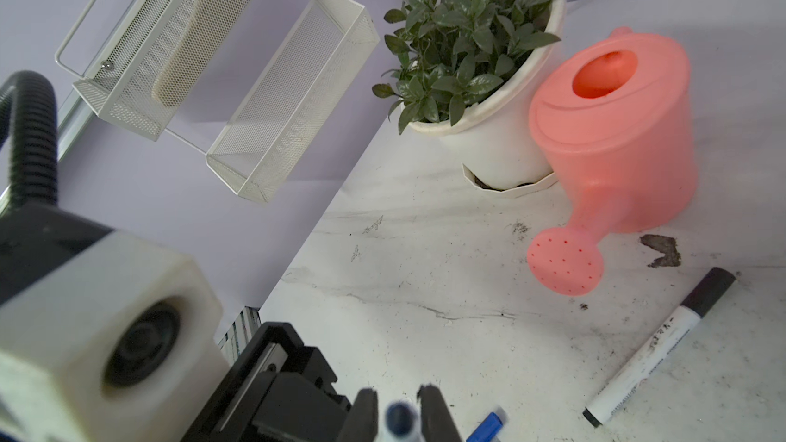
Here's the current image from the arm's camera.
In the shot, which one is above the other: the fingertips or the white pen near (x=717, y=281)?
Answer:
the white pen near (x=717, y=281)
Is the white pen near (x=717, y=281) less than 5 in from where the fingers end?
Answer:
nope
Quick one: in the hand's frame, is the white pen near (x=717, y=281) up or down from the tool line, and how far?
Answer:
1.7 in down
